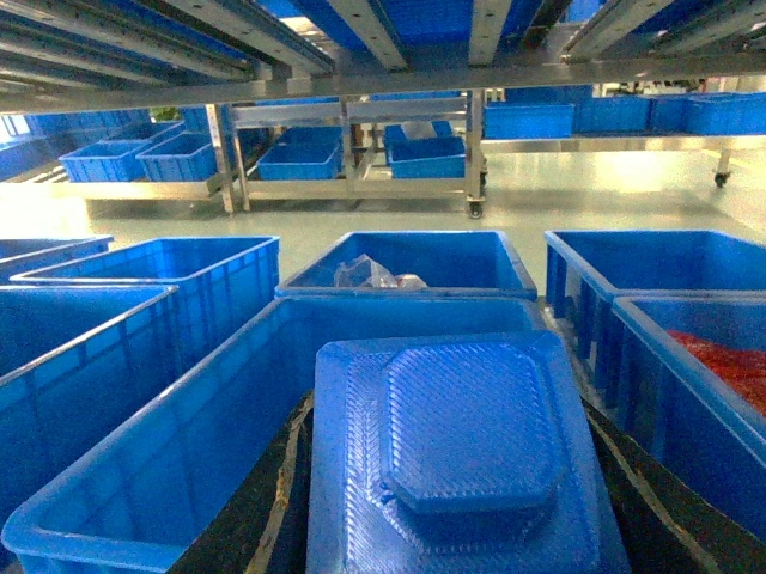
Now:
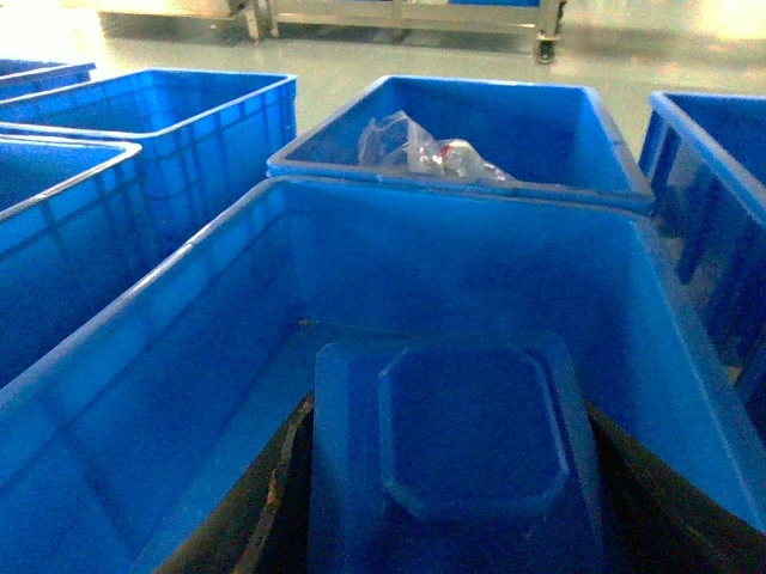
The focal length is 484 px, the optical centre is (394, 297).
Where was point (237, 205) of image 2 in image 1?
[261, 313]
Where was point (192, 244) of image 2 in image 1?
[236, 335]
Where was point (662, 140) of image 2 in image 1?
[556, 265]
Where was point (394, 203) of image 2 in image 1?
[366, 308]
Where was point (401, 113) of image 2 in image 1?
[364, 255]
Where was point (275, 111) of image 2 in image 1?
[265, 263]
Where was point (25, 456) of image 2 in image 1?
[162, 441]
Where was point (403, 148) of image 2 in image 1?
[368, 281]
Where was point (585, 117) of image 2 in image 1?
[498, 250]
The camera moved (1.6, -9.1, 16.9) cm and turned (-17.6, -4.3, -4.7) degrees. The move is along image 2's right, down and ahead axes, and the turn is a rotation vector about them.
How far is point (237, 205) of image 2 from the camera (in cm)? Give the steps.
In image 1: (261, 313)
Lens distortion: small
Without the rotation = (261, 313) rotated by (17.6, 4.3, 4.7) degrees = (300, 152)
Parallax in x = 300 - 237 = 63 px
Pixels from centre = 300 - 394 = -94 px
Depth = (focal length * move right - pixels from centre * move ahead) / parallax = (484 * 1.6 - (-94) * 16.9) / 63 = (774.4 - (-1588.6)) / 63 = 2363 / 63 = 37.5 cm
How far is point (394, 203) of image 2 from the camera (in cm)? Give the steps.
In image 1: (366, 308)
Lens distortion: small
Without the rotation = (366, 308) rotated by (17.6, 4.3, 4.7) degrees = (408, 155)
Parallax in y = 155 - 203 = -48 px
Pixels from centre = 155 - 297 = -142 px
Depth = (focal length * move down - pixels from centre * move ahead) / parallax = (484 * (-9.1) - (-142) * 16.9) / (-48) = (-4404.4 - (-2399.8)) / (-48) = -2004.6 / (-48) = 41.8 cm
